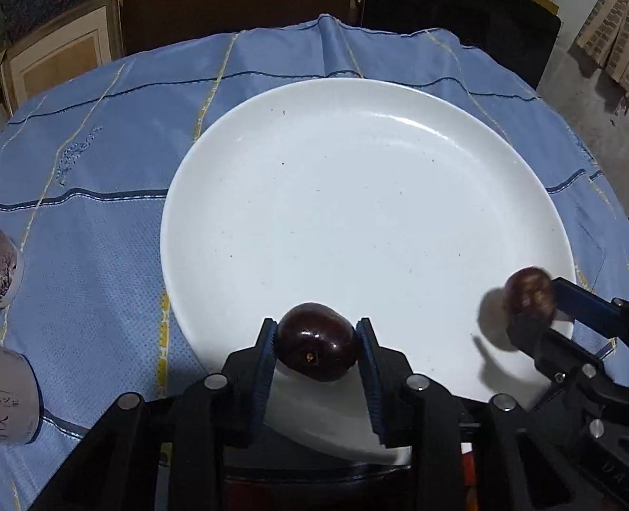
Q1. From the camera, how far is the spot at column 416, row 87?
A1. That's 27.2cm.

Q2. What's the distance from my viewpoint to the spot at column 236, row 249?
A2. It's 15.4cm away.

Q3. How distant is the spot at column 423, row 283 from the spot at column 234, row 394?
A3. I get 12.1cm.

